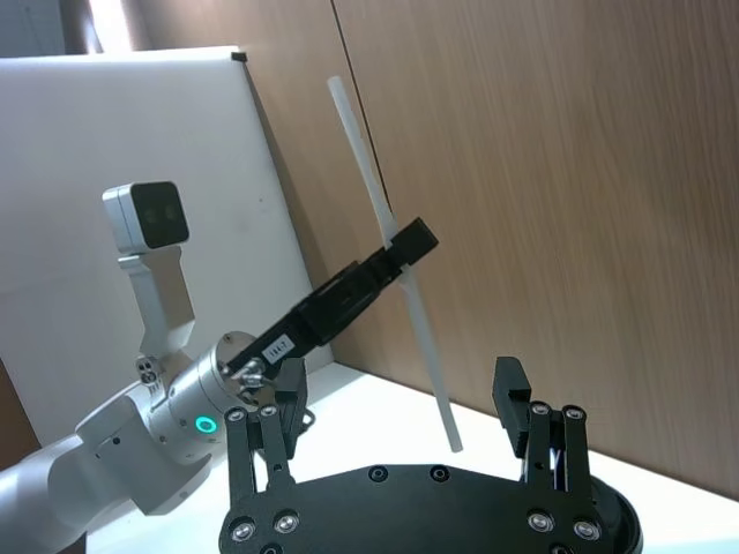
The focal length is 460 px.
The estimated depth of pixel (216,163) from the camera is 82.8 centimetres.
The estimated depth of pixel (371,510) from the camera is 10.9 centimetres.
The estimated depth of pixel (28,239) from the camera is 69.8 centimetres.
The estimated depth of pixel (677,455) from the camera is 40.0 centimetres.
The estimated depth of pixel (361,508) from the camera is 11.0 centimetres.
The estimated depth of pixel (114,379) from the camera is 77.1 centimetres.
